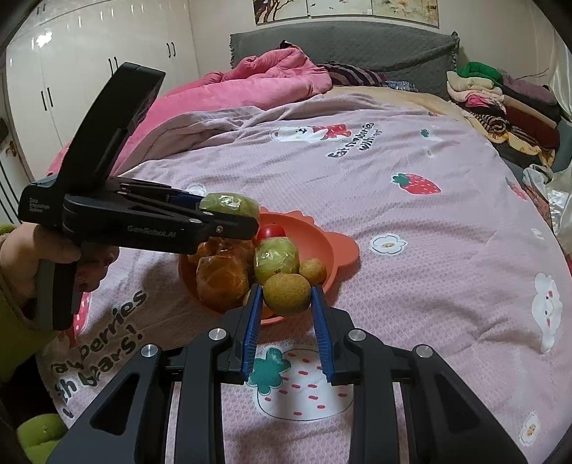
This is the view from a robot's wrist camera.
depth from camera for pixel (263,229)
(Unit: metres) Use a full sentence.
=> The z-distance from the camera to pixel (263,229) is 0.231 metres.
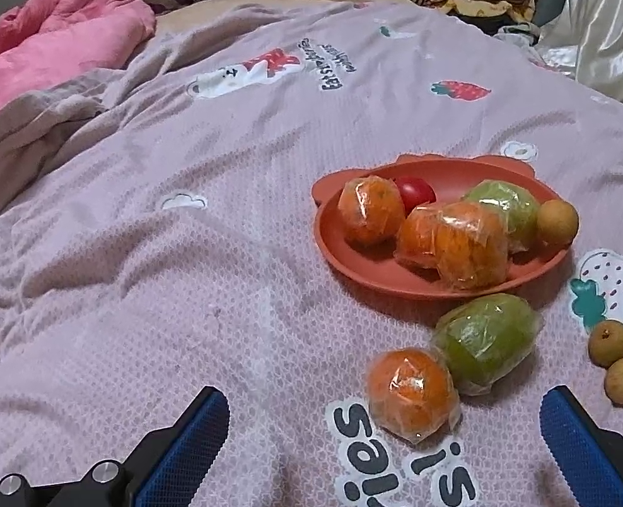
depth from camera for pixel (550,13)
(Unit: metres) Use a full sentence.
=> The z-distance from the camera to pixel (550,13) is 1.279 metres.
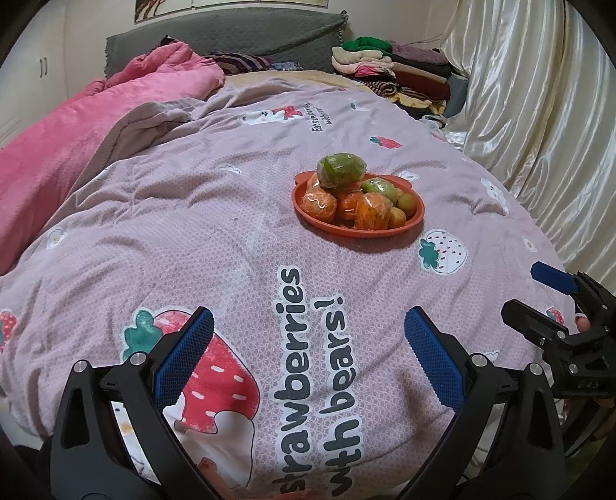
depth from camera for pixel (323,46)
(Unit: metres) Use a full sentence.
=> The z-distance from the camera to pixel (323,46) is 1.468 metres.
